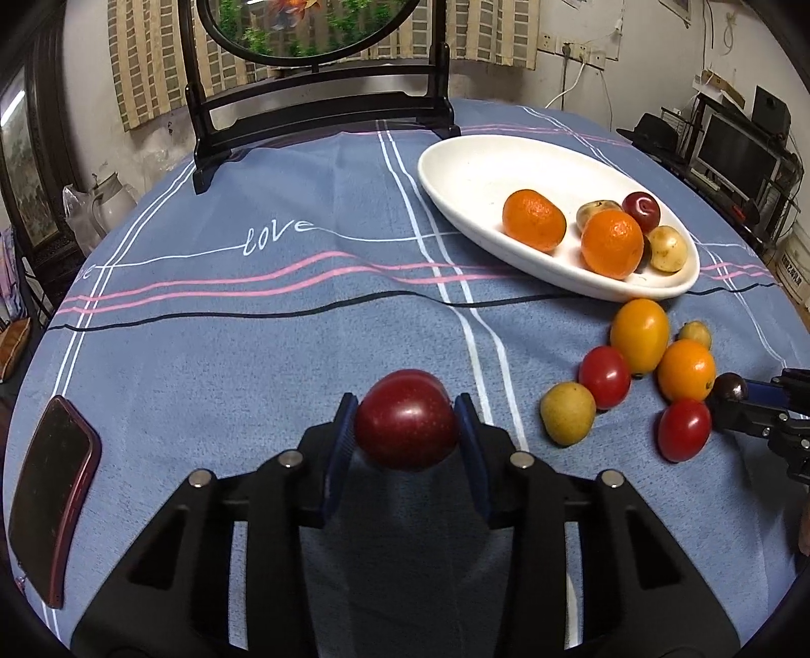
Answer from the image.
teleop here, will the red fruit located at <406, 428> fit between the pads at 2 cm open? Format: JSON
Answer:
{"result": false}
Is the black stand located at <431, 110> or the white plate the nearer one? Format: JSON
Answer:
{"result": "white plate"}
